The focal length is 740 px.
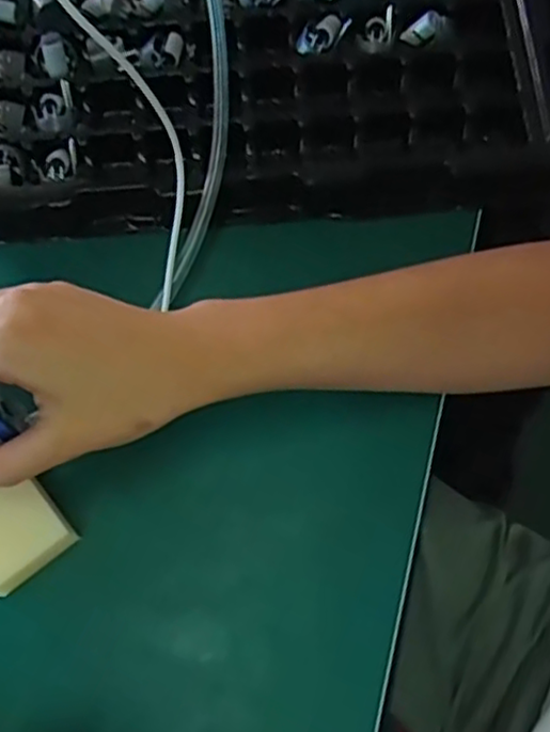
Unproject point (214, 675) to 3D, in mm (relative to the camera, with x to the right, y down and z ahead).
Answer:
(-32, 161, 368)

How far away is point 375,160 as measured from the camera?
44.0cm

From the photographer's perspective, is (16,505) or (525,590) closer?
(16,505)

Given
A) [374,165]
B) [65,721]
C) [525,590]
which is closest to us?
[65,721]

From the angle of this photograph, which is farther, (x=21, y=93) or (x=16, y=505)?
(x=21, y=93)

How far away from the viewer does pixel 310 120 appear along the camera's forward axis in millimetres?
450

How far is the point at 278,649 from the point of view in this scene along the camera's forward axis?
1.220 ft

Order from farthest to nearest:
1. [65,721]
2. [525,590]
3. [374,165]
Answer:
[525,590], [374,165], [65,721]

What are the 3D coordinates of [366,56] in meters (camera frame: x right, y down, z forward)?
(0.055, -0.187, 0.468)

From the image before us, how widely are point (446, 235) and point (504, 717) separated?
1.045ft

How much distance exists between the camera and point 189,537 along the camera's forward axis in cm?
39.1

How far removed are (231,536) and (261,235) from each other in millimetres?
183

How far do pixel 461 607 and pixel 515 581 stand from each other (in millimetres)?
43

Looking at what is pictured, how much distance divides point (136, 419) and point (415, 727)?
0.36m

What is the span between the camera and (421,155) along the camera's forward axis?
1.460 feet

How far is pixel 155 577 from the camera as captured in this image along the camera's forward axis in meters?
0.39

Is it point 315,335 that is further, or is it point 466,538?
point 466,538

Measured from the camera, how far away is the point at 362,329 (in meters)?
0.37

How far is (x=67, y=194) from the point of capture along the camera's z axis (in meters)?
0.44

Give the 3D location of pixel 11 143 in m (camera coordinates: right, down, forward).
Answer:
(-0.158, -0.132, 0.448)

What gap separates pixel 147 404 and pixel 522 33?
332mm

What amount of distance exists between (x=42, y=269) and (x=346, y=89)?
0.712ft

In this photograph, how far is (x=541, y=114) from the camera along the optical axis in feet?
1.47
